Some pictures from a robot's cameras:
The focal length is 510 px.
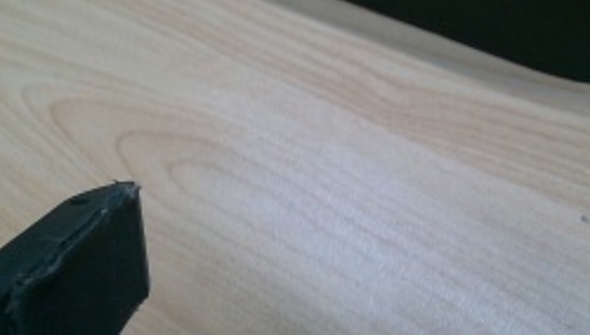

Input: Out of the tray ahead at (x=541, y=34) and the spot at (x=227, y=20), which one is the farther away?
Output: The spot at (x=227, y=20).
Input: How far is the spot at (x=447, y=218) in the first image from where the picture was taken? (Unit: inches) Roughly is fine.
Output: About 5 inches.
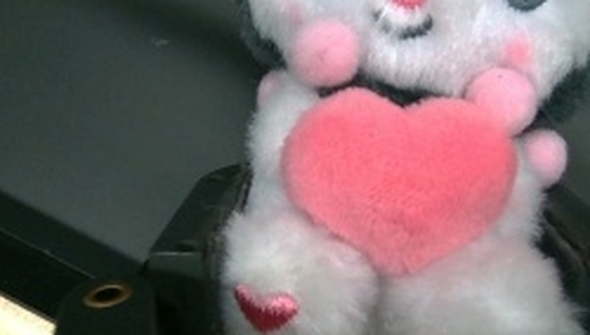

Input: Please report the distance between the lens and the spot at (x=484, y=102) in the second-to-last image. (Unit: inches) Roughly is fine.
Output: About 6 inches.
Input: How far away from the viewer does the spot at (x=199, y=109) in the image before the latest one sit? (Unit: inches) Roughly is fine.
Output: About 7 inches.
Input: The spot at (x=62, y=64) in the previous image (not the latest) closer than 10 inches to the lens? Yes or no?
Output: Yes.
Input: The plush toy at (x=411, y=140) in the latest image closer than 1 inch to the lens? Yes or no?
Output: No.
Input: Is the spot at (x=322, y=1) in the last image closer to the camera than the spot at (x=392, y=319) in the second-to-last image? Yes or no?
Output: Yes.
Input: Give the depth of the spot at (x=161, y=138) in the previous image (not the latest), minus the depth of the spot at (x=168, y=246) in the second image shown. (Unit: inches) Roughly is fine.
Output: 4 inches.
